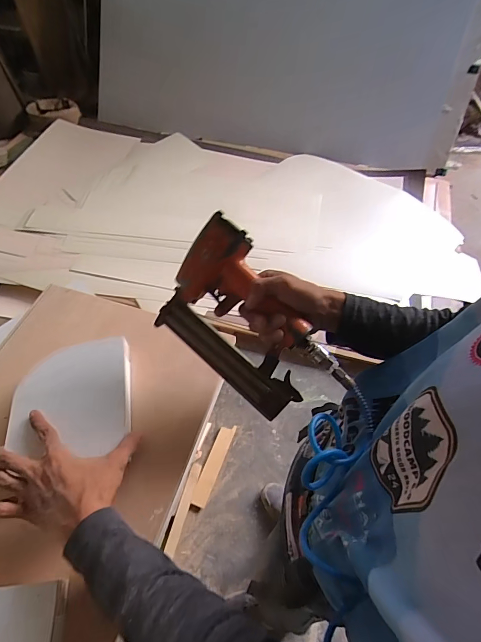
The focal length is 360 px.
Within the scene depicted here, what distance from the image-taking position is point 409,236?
1.859 m

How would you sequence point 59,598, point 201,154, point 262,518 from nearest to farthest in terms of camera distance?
1. point 59,598
2. point 262,518
3. point 201,154

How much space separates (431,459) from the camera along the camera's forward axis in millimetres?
285

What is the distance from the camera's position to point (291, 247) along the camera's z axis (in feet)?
5.975

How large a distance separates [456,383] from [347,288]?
1.550m

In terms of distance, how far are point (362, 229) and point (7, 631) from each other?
192.0 cm

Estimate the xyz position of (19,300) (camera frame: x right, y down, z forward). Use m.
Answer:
(-1.078, -0.101, 1.733)

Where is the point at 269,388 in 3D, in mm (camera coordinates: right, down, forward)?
(37, 87, 456)

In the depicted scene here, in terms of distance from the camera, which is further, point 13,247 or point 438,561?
point 13,247

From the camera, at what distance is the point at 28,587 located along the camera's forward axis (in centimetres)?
38.5

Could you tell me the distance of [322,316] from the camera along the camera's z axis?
46.3 centimetres

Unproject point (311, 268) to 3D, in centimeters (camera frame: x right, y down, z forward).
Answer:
(36.1, -26.7, 181.7)

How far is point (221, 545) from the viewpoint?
1210 millimetres

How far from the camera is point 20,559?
40.7 cm

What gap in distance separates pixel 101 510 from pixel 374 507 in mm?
276

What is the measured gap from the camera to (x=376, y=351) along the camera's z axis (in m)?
0.503

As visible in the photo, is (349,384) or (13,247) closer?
(349,384)

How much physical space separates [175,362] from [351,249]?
4.902 ft

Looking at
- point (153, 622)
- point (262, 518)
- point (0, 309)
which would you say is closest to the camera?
point (153, 622)

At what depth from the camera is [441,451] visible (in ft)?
0.897

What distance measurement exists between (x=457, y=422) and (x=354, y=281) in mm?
1600

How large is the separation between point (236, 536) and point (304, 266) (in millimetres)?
1225

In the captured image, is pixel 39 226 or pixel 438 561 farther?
pixel 39 226
